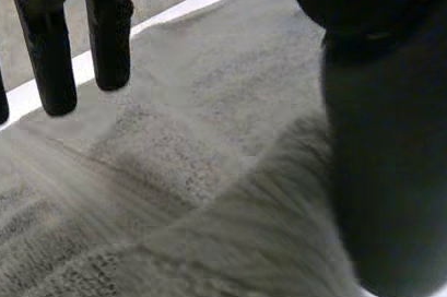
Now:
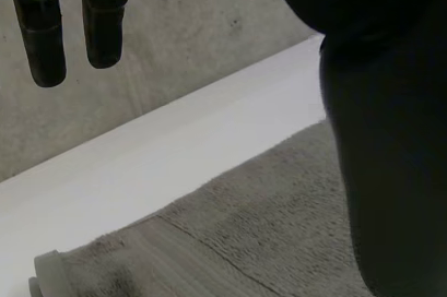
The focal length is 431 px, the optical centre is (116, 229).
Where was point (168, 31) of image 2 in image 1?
out of view
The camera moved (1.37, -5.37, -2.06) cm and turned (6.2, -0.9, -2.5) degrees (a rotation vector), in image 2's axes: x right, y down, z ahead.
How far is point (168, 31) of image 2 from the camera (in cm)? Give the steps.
Same point in image 1: out of view, so can't triangulate
Depth ≈ 68.2 cm
